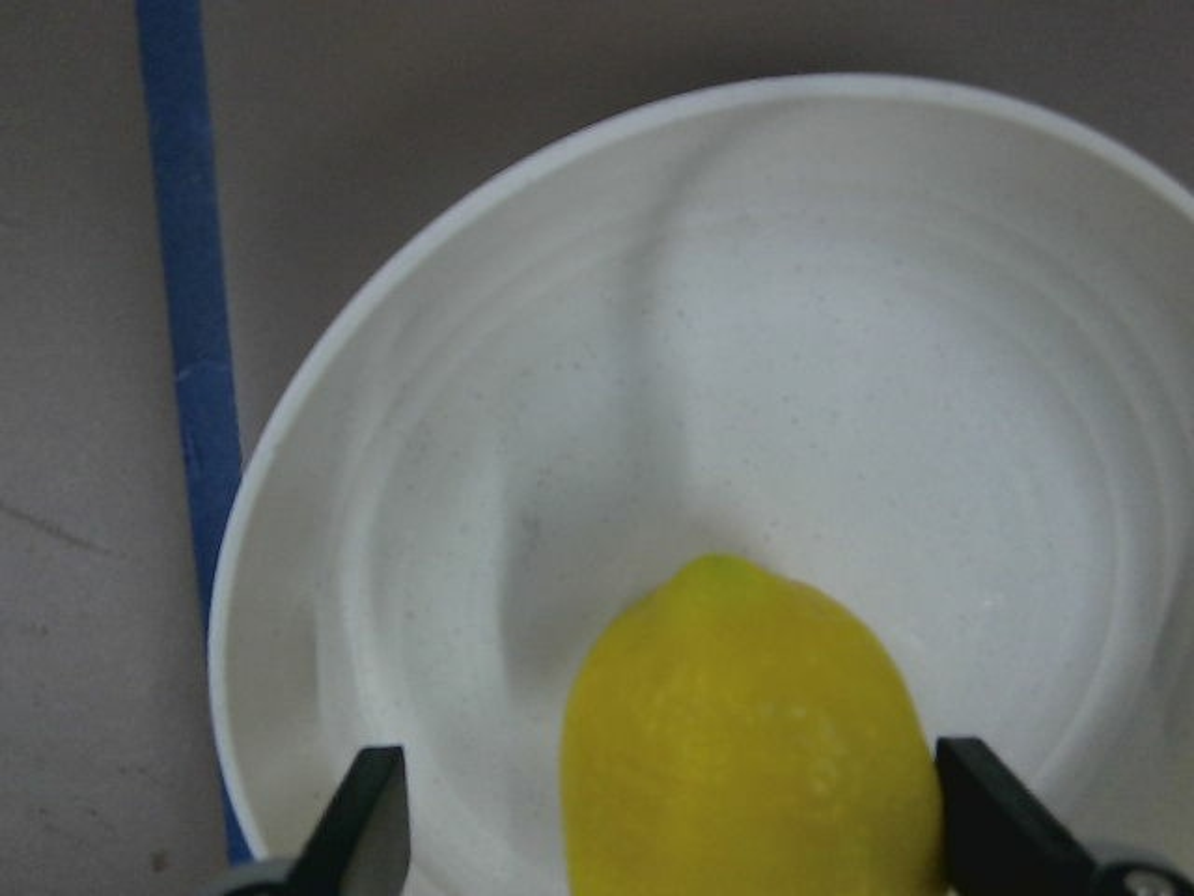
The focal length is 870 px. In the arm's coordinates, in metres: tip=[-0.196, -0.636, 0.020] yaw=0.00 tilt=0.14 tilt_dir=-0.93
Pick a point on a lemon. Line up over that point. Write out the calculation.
Lemon: pixel (747, 747)
Going straight down, the gripper lands at: (652, 717)
Offset right in the picture ≈ 0.006 m
Offset up in the picture ≈ 0.023 m (measured parallel to the ground, though from here the point appears below the landing spot)
Picture right, in the arm's axes = (cos(yaw), sin(yaw)) = (cos(0.00), sin(0.00)) = (1.000, 0.000)
Picture up, in the arm's axes = (-sin(yaw), cos(yaw)) = (0.000, 1.000)
Move = offset right × picture right + offset up × picture up = 0.006 × (1.000, 0.000) + 0.023 × (0.000, 1.000) = (0.006, 0.023) m
Target = tip + move = (-0.196, -0.636) + (0.006, 0.023) = (-0.190, -0.613) m
Length of the move = √(0.006² + 0.023²) = 0.024 m
Lined up before the move (within 0.02 m)? 0.024 ≥ 0.02, so no
